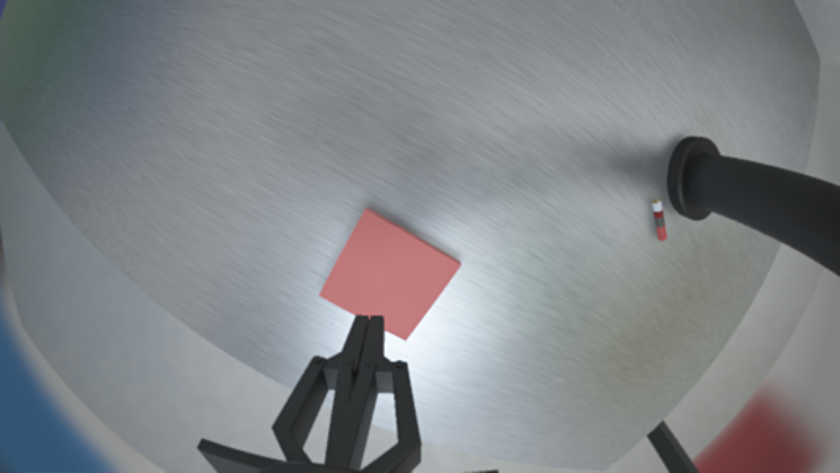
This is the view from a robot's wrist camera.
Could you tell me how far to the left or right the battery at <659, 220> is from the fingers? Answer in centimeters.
Right by 27.1 cm

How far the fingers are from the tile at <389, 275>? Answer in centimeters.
About 7.5 cm

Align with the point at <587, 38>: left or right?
Right

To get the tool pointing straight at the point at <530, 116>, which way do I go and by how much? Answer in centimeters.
Right by 12.2 cm / up by 13.1 cm

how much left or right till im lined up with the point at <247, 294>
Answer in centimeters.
Left by 14.1 cm

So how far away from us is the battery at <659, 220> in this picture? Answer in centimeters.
About 24.1 cm

